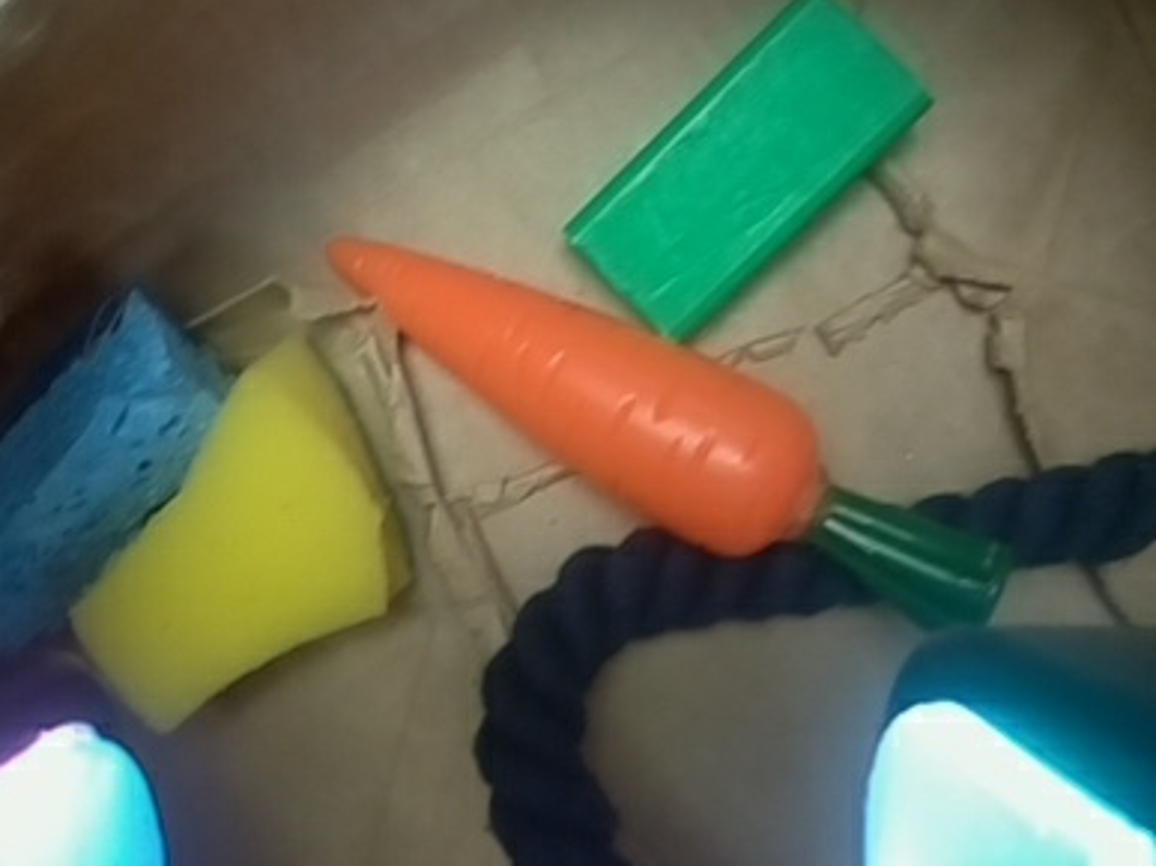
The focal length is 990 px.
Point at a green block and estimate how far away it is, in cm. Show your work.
Location: (810, 103)
Edges: (620, 290), (875, 39)
Apparent size = √((875 − 620)² + (290 − 39)²) = 358 px
True size ≈ 6.1 cm
Depth = focal length × true size / apparent size = 990 × 6.1 / 358 = 16.9 cm
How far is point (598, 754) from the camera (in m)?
0.181
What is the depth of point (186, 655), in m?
0.160
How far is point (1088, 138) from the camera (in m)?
0.175
